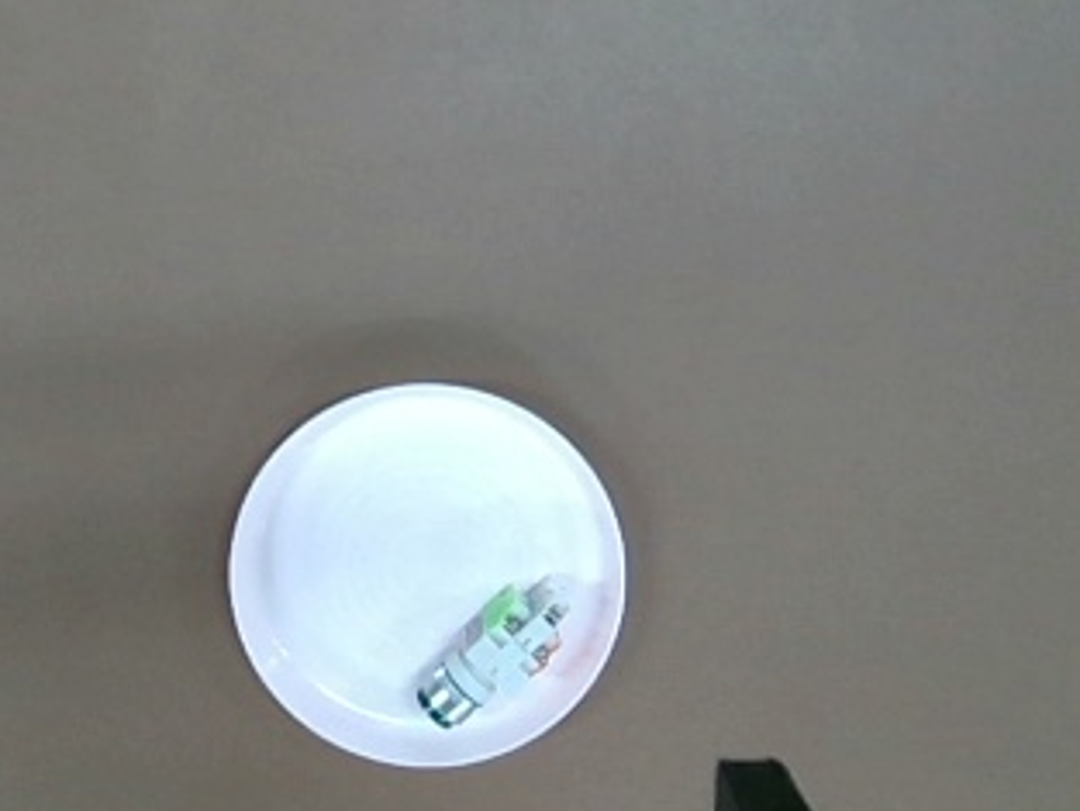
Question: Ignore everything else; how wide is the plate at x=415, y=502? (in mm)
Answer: Just about 182 millimeters.

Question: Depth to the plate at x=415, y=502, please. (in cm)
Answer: About 63.1 centimeters.

